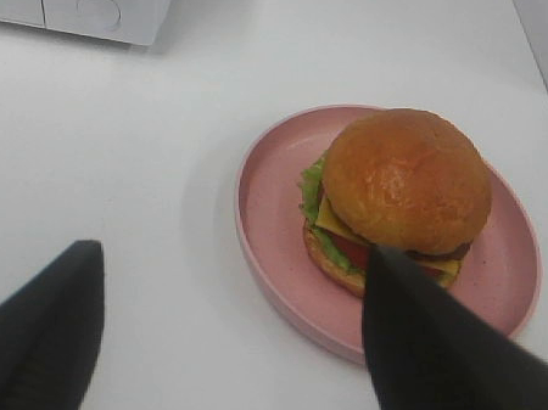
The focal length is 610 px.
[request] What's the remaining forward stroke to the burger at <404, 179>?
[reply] Roughly 19 cm
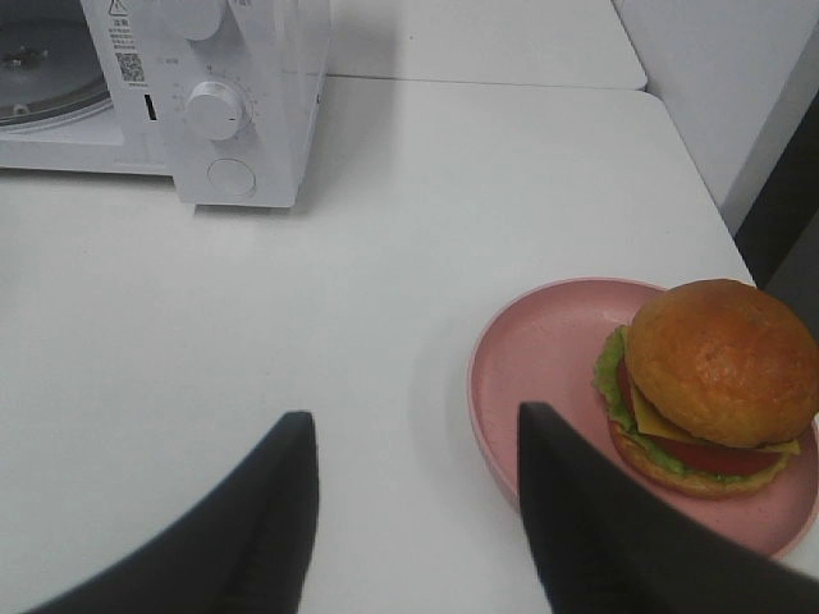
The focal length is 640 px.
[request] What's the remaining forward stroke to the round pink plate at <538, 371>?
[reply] Roughly 27 cm
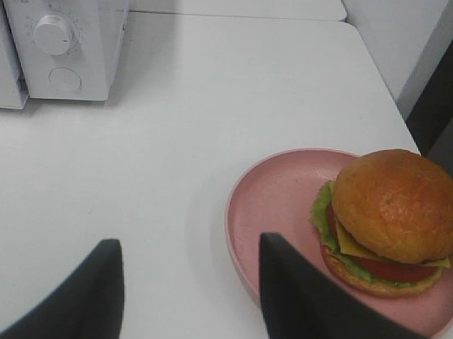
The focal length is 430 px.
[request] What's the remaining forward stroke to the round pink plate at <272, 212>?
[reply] Roughly 27 cm
